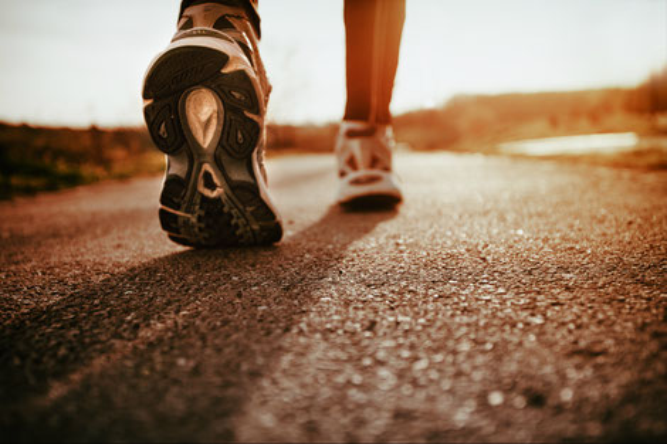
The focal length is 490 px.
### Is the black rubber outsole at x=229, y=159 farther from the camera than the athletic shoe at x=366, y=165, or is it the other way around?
the athletic shoe

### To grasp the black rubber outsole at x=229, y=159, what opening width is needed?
88 millimetres

